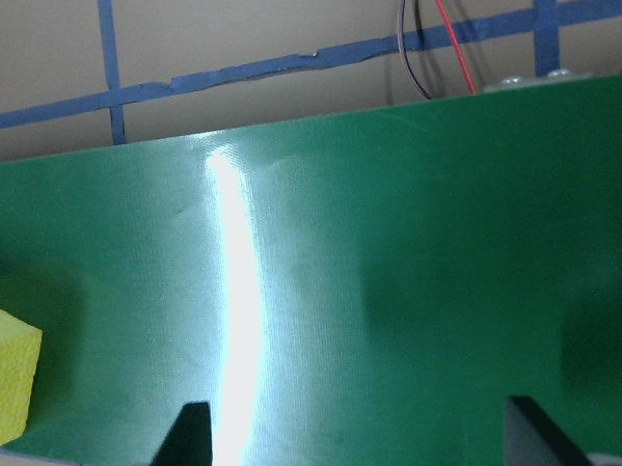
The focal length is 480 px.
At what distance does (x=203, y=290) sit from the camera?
0.203 m

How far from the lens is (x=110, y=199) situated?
0.215m

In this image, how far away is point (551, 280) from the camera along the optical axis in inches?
6.06

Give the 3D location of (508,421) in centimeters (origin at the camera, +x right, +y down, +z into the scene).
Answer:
(5.9, 5.7, 14.2)

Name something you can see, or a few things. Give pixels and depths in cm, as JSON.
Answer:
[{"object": "block", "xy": [5, 369], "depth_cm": 22.7}]

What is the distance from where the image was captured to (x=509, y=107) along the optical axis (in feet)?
0.501

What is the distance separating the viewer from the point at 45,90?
12.21 inches

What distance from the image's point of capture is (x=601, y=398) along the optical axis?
0.152 meters

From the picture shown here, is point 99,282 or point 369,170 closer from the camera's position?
point 369,170

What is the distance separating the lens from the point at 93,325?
8.93 inches

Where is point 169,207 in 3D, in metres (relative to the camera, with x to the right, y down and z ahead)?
(-0.060, -0.011, 0.205)

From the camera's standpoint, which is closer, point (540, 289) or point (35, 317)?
point (540, 289)

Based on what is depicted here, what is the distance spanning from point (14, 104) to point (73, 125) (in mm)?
53

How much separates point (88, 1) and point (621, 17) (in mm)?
283

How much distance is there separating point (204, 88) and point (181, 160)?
0.283 ft

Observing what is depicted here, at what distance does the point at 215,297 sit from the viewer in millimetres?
201

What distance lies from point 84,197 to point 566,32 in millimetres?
225
